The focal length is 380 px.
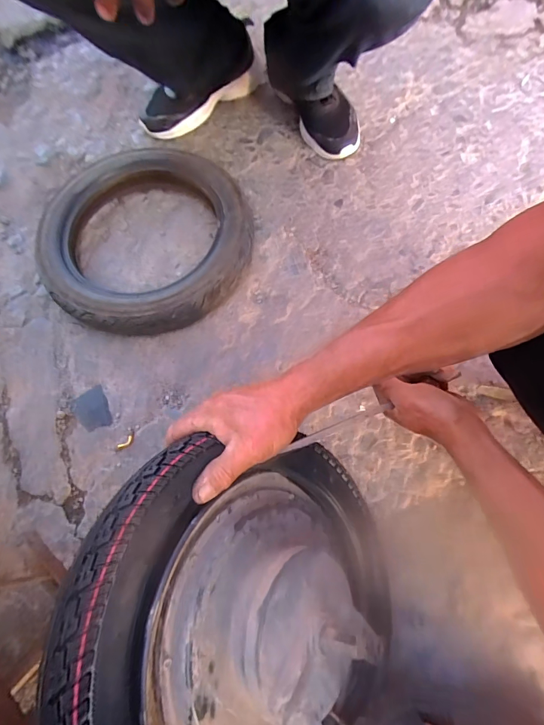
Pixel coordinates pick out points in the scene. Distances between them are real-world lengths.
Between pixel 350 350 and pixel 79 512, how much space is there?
1.488 feet

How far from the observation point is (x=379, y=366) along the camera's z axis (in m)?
0.32

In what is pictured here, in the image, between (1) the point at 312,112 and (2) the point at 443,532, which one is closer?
(2) the point at 443,532

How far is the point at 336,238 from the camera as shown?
675 mm

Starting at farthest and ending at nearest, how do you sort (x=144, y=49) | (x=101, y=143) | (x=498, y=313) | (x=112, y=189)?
(x=101, y=143), (x=112, y=189), (x=144, y=49), (x=498, y=313)

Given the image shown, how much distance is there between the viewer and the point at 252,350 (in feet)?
2.00

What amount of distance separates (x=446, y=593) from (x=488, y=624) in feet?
0.19

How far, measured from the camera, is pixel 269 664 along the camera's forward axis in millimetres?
279

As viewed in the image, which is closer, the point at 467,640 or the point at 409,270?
the point at 467,640

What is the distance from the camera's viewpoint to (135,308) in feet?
1.86

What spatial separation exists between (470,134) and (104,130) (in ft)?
2.54

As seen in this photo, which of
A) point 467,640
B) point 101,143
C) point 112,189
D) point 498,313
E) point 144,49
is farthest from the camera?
point 101,143

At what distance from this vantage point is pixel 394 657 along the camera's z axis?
430 millimetres

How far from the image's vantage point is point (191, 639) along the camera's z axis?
0.922 ft

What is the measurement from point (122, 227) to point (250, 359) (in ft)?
1.22

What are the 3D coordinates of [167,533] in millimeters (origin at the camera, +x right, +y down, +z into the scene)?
(-82, 134, 295)

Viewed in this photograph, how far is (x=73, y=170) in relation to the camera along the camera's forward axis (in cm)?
80.3

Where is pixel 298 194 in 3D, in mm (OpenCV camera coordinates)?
(50, -318, 714)

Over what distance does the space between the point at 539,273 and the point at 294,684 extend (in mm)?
354

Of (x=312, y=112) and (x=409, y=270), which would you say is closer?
(x=409, y=270)

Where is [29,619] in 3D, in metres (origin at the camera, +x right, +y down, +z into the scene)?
(-0.309, 0.328, 0.479)

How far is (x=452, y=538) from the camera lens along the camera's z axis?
0.49 meters

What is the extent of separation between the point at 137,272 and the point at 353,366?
19.58 inches
